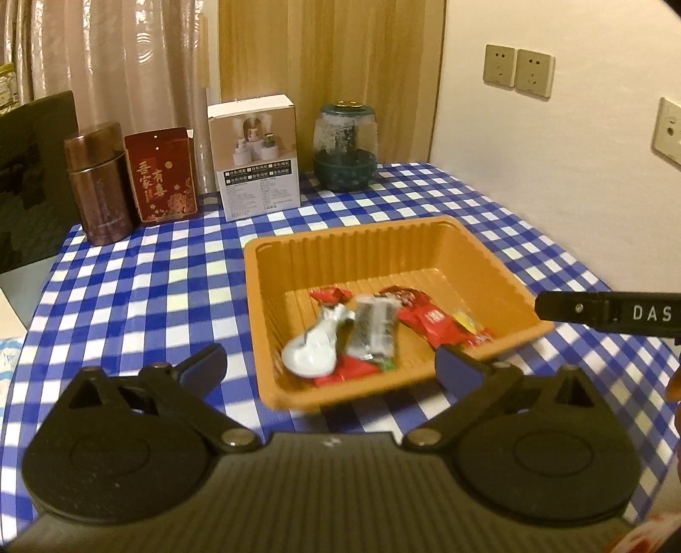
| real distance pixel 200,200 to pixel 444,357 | 0.57 meters |
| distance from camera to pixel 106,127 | 0.37 meters |
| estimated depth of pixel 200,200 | 0.57 meters |
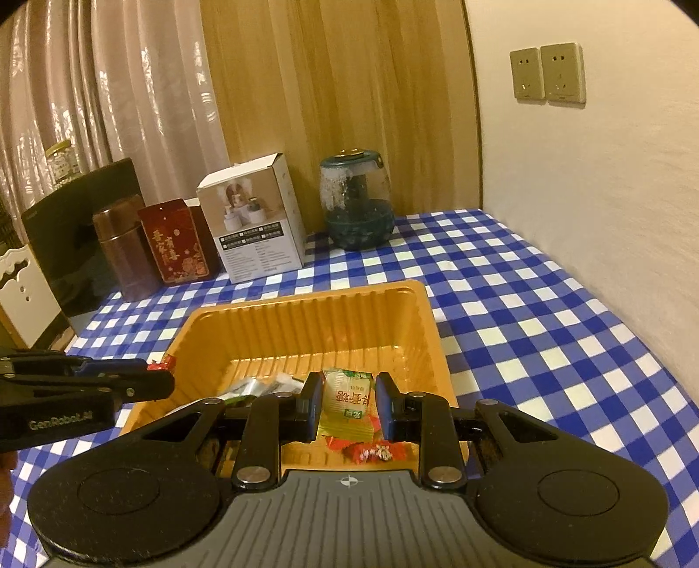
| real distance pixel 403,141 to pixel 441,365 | 0.50 meters |
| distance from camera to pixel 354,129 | 0.56 meters |
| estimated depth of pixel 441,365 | 0.24 meters |
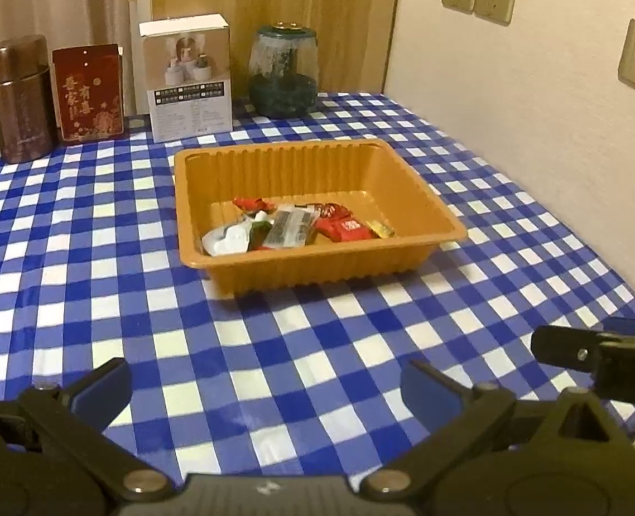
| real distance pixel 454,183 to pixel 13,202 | 0.64 meters |
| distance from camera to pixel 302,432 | 0.29 meters |
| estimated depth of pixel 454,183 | 0.61 meters |
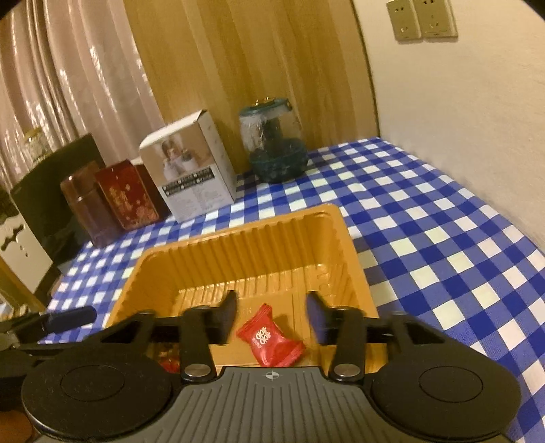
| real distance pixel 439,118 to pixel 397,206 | 0.19 meters |
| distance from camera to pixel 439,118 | 0.34 meters |
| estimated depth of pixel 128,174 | 0.47 meters |
